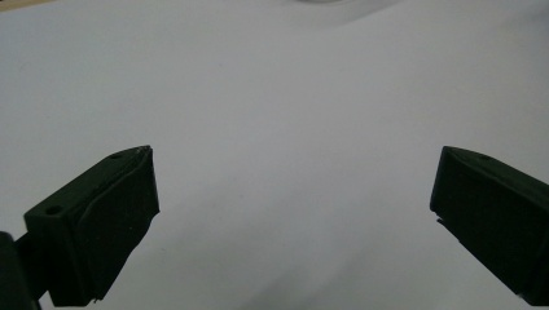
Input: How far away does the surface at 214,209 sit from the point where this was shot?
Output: around 166mm
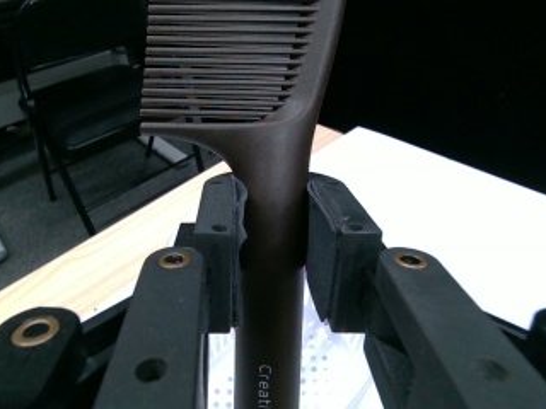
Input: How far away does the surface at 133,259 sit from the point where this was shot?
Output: around 353mm
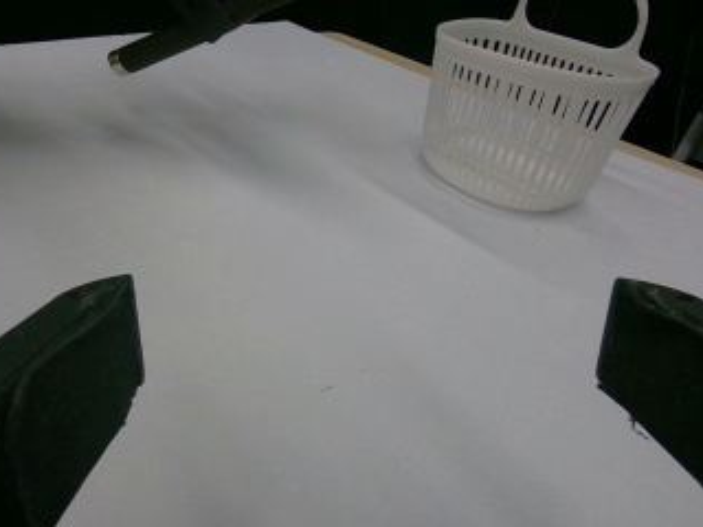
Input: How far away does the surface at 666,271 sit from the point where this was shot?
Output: around 306mm
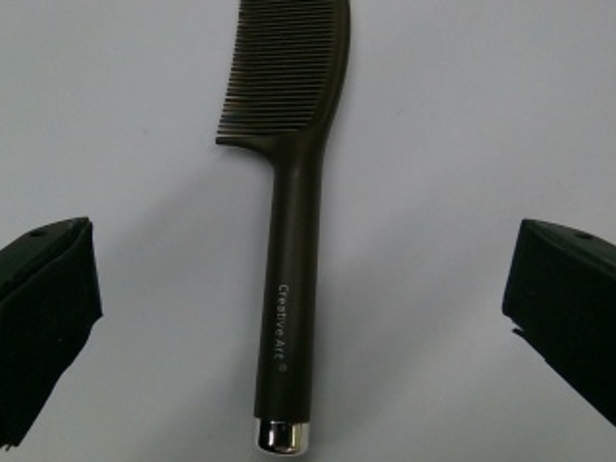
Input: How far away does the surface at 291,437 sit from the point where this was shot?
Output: around 131mm
